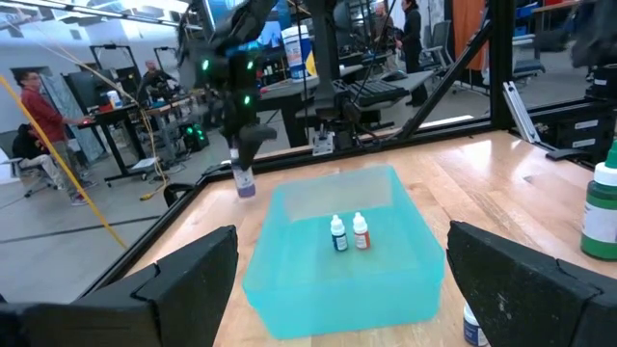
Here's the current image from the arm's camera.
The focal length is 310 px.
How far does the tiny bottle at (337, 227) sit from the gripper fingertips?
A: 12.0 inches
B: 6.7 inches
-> A: 12.0 inches
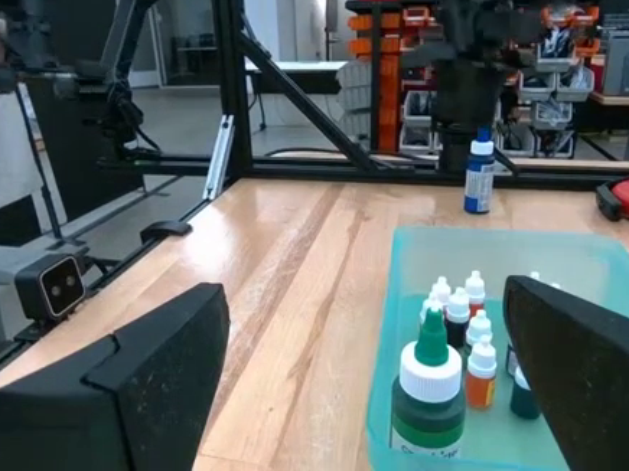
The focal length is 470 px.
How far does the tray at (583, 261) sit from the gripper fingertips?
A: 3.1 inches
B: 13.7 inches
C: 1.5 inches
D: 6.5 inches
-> B: 13.7 inches
